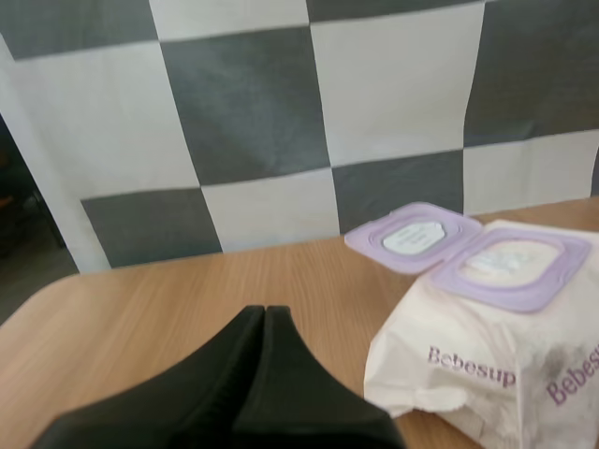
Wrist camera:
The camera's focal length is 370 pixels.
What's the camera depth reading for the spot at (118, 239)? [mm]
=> Approx. 476 mm
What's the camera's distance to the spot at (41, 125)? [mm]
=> Approx. 404 mm
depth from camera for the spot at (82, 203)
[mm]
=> Approx. 454 mm
